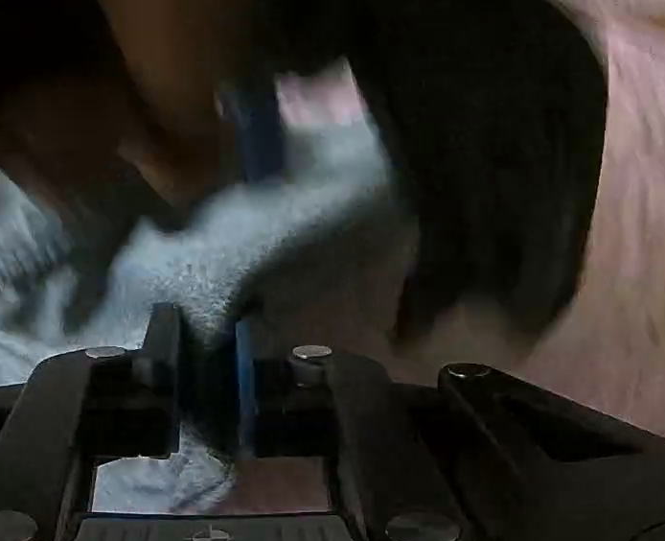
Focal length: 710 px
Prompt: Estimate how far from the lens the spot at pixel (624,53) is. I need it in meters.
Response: 0.530

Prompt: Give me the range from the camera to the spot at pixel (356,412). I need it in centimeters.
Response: 8.7

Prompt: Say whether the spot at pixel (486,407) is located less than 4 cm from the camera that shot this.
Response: no

